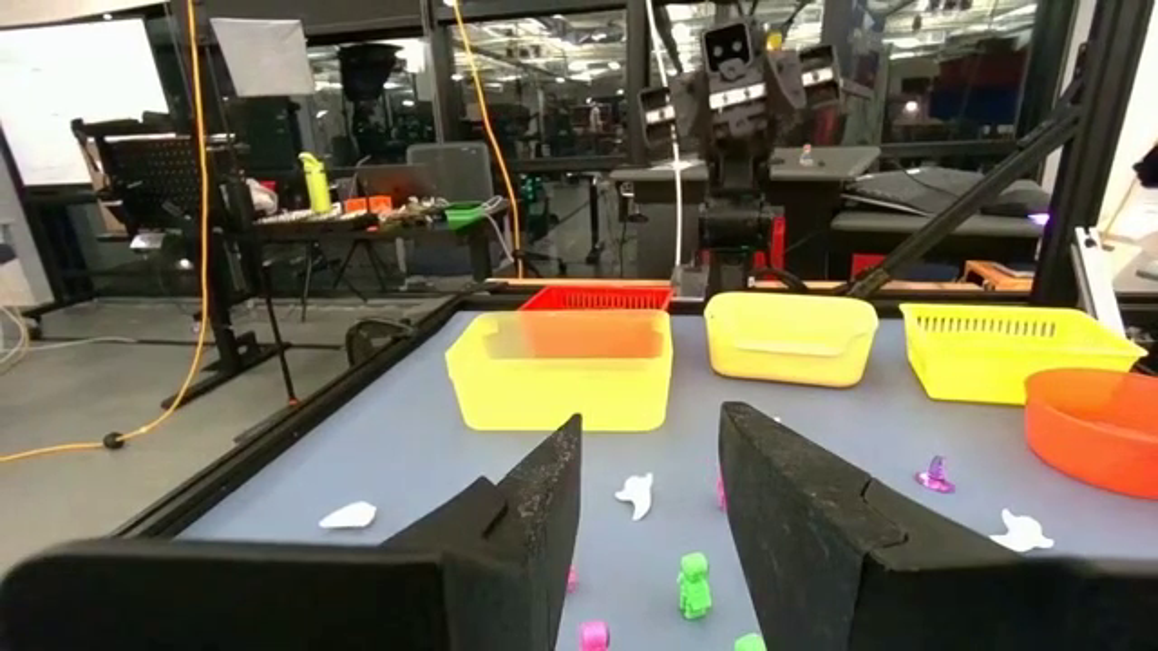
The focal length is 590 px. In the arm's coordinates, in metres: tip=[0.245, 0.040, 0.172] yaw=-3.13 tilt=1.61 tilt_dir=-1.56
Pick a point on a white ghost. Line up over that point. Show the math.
White ghost: at (1026, 530)
Going straight down, the gripper lands: below the image
Error right in the image ≈ 0.239 m
Error up in the image ≈ 0.184 m
Image right, in the arm's axes = (cos(yaw), sin(yaw)) = (cos(-3.13), sin(-3.13)) = (-1.000, -0.012)
Image up, in the arm's axes = (-sin(yaw), cos(yaw)) = (0.012, -1.000)
Move = error right · image right + error up · image up = 0.239 · (-1.000, -0.012) + 0.184 · (0.012, -1.000) = (-0.237, -0.187) m
New position = tip + move = (0.245, 0.040) + (-0.237, -0.187) = (0.008, -0.147) m
Length of the move = √((-0.237)² + (-0.187)²) = 0.302 m
Lined up already (within 0.02 m)? 0.302 ≥ 0.02, so no
